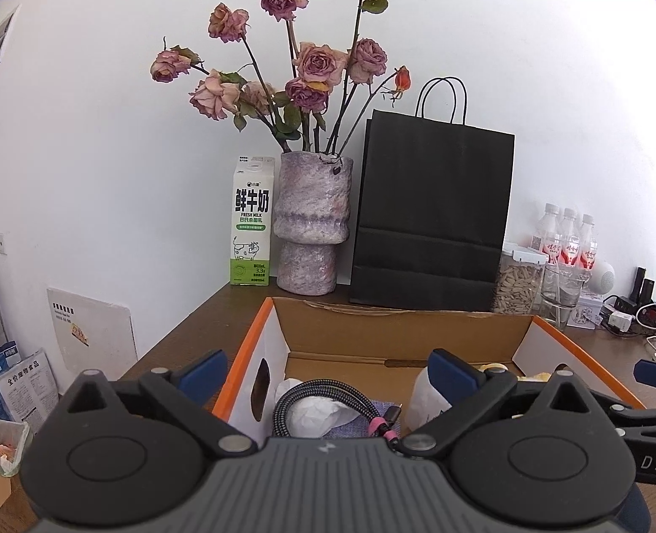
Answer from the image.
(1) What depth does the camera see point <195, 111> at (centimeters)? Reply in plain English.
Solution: The distance from the camera to point <195, 111> is 59.0 cm.
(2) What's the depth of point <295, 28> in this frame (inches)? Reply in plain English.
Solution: The range from the camera to point <295, 28> is 20.6 in.
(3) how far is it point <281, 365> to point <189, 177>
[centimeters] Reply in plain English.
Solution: The 3D distance between point <281, 365> and point <189, 177> comes to 51.0 cm.
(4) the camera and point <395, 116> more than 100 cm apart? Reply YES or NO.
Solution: NO.
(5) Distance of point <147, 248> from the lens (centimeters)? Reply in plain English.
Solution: Point <147, 248> sits 68.1 cm from the camera.
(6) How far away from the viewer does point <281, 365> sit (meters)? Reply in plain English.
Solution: From the lens, point <281, 365> is about 0.304 m away.
